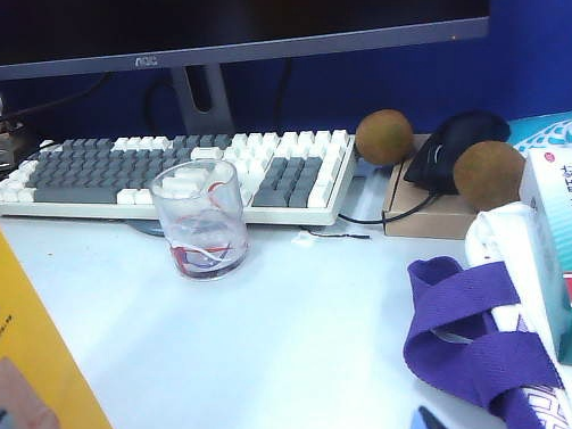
does the camera sit more than 83 centimetres from the spot at pixel (401, 54)
Yes or no?
no
120 centimetres — is the spot at pixel (292, 142) closer than that to the camera? Yes or no?
yes
The spot at pixel (30, 75): more than 20 centimetres from the lens or not? Yes or no?
yes
Depth of the spot at pixel (346, 306) minus depth of the spot at pixel (561, 267)? Roughly is fine.
14 centimetres
Length of the straight line joining the spot at pixel (292, 142) and the spot at pixel (346, 306)? Roughly is fine.
22 centimetres
